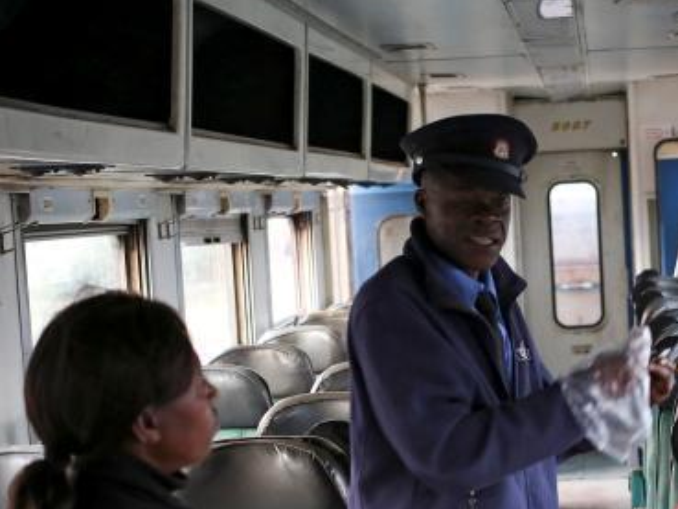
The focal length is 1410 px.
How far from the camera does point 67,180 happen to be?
5.26m

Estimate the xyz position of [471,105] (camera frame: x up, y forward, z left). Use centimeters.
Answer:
(122, 1157, -109)

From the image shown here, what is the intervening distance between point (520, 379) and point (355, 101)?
512 cm

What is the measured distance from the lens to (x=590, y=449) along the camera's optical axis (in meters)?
2.56

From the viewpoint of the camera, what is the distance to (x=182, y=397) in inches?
67.4

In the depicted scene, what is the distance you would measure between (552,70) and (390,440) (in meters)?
7.41

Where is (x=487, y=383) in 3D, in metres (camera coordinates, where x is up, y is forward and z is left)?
(-0.24, 2.64, -0.28)

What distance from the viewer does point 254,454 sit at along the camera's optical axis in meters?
3.46

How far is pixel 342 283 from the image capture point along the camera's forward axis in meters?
11.3

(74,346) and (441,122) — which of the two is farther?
(441,122)

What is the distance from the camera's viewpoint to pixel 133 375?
168cm

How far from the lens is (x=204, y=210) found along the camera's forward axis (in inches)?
287

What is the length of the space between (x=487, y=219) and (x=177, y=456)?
108cm

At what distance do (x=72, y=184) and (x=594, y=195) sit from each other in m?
7.53

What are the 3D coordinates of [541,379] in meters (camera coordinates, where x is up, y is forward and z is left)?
(-0.26, 2.88, -0.42)

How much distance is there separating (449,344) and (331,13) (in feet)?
13.0

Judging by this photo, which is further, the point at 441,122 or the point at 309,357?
the point at 309,357

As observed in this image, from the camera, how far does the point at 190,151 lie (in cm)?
448

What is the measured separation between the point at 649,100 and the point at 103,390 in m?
10.3

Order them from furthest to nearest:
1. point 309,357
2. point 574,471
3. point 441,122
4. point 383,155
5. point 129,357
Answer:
point 574,471 → point 383,155 → point 309,357 → point 441,122 → point 129,357

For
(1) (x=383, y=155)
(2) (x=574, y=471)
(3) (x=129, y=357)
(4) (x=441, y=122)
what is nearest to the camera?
(3) (x=129, y=357)

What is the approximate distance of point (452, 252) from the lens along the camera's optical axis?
2676mm

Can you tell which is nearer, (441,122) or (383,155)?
(441,122)
